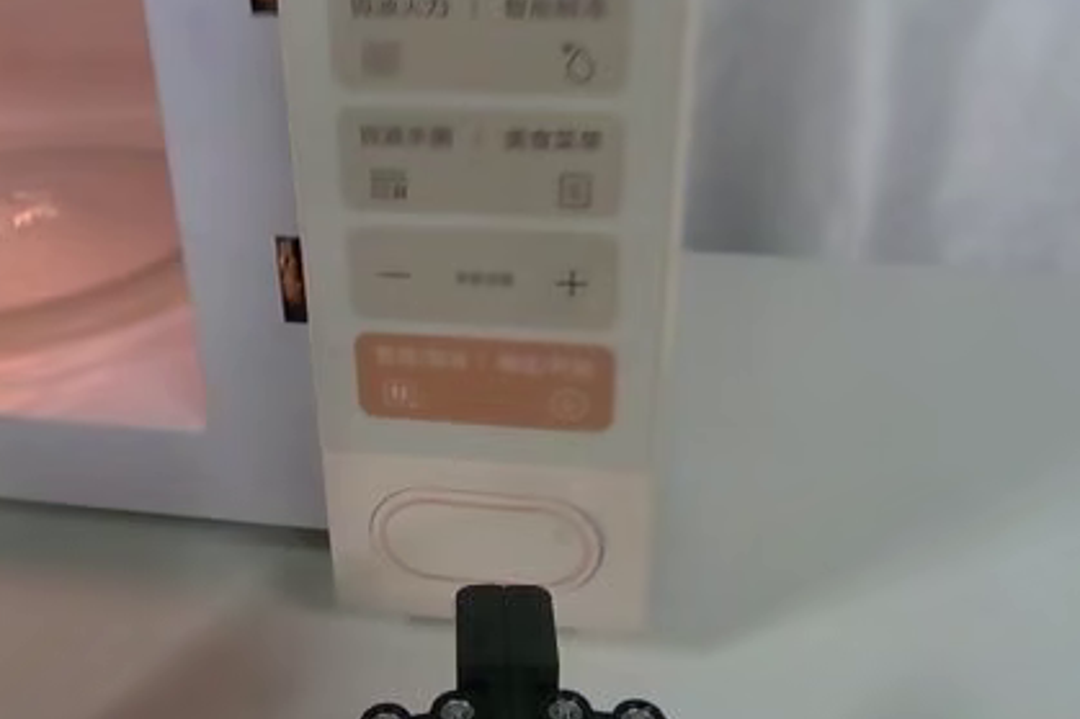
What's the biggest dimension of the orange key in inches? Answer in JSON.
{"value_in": 2.3}

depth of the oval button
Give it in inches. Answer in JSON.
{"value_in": 9.9}

